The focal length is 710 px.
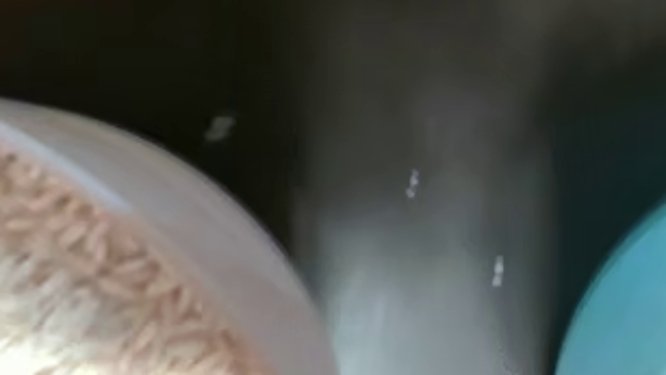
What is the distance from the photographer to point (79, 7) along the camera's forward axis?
0.114 metres

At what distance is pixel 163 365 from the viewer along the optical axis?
115mm

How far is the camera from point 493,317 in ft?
0.454

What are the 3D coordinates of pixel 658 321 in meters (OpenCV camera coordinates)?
(0.048, 0.020, 0.102)

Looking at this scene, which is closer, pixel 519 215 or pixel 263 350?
pixel 263 350

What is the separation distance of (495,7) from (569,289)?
57mm

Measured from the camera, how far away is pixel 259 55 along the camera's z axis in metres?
0.120

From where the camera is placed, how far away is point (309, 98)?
0.123m

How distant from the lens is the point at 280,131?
124 mm

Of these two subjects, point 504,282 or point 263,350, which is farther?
point 504,282

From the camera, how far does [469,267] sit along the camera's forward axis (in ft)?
0.443

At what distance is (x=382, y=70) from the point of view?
123 millimetres

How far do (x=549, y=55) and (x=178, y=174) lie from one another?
6.8 cm

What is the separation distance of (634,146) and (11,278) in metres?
0.113

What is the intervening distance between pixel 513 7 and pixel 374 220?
44mm

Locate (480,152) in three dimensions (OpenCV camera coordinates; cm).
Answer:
(2.7, -0.6, 12.9)

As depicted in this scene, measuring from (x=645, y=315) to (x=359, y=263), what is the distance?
0.050m

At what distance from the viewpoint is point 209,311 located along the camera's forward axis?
0.111m

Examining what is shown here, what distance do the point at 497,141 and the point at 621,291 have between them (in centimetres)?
3.5

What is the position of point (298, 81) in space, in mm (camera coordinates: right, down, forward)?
(-6, -18, 122)
